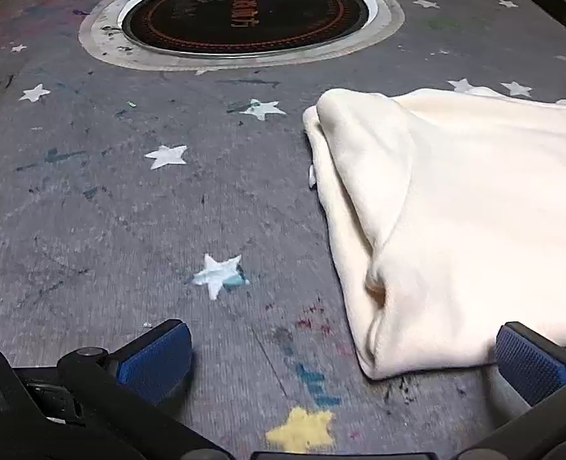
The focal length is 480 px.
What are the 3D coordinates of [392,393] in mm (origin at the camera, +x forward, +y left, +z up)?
(160, -38, -59)

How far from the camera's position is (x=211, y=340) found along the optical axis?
17.7cm

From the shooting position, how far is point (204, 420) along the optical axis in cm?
15.5

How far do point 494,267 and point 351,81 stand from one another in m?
0.186

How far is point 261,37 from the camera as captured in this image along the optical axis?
1.220 ft

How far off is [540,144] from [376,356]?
6.11 inches

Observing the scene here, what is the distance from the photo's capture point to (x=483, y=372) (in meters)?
0.163

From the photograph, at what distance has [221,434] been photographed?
0.151 metres

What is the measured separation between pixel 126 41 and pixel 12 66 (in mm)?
108

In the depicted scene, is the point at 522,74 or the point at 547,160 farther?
the point at 522,74

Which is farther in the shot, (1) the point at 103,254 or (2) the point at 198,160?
(2) the point at 198,160

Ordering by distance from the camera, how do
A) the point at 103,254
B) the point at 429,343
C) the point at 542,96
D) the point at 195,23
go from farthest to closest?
the point at 195,23 → the point at 542,96 → the point at 103,254 → the point at 429,343

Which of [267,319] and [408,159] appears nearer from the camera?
[267,319]

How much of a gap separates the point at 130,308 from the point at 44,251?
0.198 feet

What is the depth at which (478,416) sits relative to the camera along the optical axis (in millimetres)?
151

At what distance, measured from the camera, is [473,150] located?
22.1 cm

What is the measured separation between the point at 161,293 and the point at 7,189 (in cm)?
12.8

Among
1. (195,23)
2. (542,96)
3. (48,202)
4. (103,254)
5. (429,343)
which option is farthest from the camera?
(195,23)

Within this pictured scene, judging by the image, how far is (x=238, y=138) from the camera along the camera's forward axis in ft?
0.868

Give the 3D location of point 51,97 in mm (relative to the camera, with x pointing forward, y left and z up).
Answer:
(308, 171, 93)

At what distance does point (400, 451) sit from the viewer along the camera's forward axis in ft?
0.476

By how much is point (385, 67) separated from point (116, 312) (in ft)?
0.826

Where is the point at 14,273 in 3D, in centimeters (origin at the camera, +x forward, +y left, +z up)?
(19.9, 12.8, -2.1)
